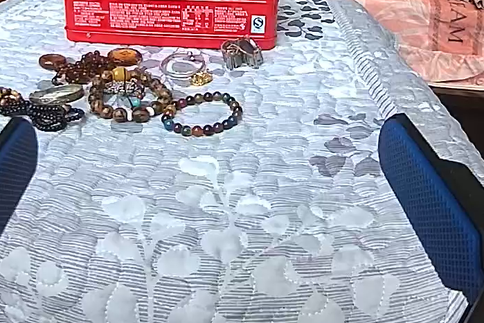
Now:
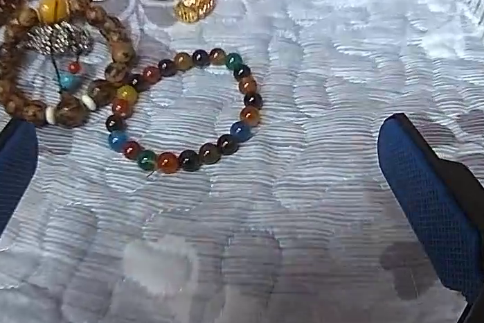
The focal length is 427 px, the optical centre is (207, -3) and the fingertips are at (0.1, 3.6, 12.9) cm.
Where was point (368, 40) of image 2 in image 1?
[298, 91]
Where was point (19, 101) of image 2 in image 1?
[108, 109]
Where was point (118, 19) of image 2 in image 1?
[160, 81]
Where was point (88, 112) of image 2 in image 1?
[150, 116]
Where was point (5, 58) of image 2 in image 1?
[96, 93]
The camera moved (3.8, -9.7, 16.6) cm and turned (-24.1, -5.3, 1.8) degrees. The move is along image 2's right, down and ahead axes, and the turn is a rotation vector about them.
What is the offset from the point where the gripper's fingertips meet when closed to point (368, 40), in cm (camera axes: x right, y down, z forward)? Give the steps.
Same point in image 1: (298, 91)
Lens distortion: small
Without the rotation = (298, 91) rotated by (24.1, 5.3, -1.8) degrees = (341, -95)
Parallax in y = -95 − 40 = -135 px
Pixels from centre = -95 − (-3) = -92 px
Depth = (focal length × move down − pixels from centre × move ahead) ÷ parallax = (427 × (-9.7) − (-92) × 16.6) ÷ (-135) = (-4141.9 − (-1527.2)) ÷ (-135) = -2614.7 ÷ (-135) = 19.4 cm
Right of the camera ≈ 7.7 cm
Down from the camera ≈ 2.1 cm
From the fingertips = (right, down, depth) − fingertips = (7.7, 2.1, 19.4) − (0.1, 3.6, 12.9) = (7.6, -1.5, 6.5) cm
Would the fingertips close on that exact spot? no
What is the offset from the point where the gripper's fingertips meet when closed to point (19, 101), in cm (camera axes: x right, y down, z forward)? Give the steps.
Same point in image 1: (108, 109)
Lens distortion: large, but it has little effect on this depth
Without the rotation = (108, 109) rotated by (24.1, 5.3, -1.8) degrees = (152, -72)
Parallax in y = -72 − 101 = -173 px
Pixels from centre = -72 − (-3) = -69 px
Depth = (focal length × move down − pixels from centre × move ahead) ÷ parallax = (427 × (-9.7) − (-69) × 16.6) ÷ (-173) = (-4141.9 − (-1145.4)) ÷ (-173) = -2996.5 ÷ (-173) = 17.3 cm
Right of the camera ≈ -8.4 cm
Down from the camera ≈ 4.6 cm
From the fingertips = (right, down, depth) − fingertips = (-8.4, 4.6, 17.3) − (0.1, 3.6, 12.9) = (-8.5, 1.0, 4.4) cm
Would the fingertips close on that exact spot? no
